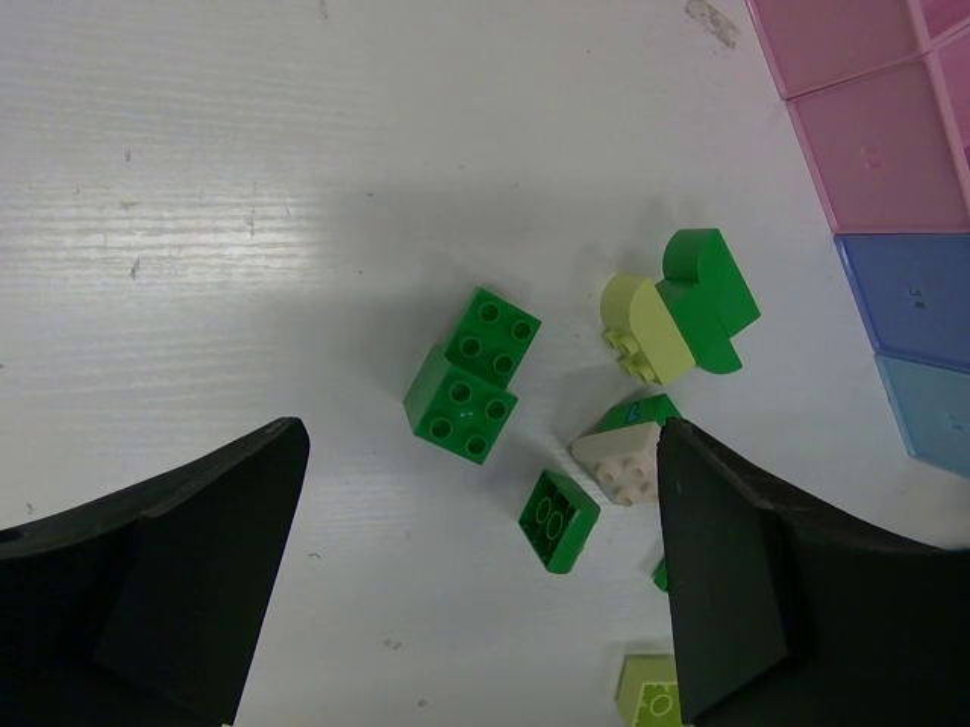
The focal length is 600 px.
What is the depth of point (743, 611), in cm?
8.5
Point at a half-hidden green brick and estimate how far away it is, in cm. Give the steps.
Position in the image: (456, 409)
Edge pixels: (436, 444), (474, 375)
Span in the image = √((474 − 436)² + (444 − 375)²) = 79 px
Physical span ≈ 3.0 cm
Depth = focal length × physical span / span in the image = 600 × 3.0 / 79 = 22.8 cm
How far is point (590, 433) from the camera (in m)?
0.300
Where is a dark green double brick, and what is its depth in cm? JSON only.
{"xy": [556, 521], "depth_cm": 27.5}
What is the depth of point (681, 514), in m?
0.116
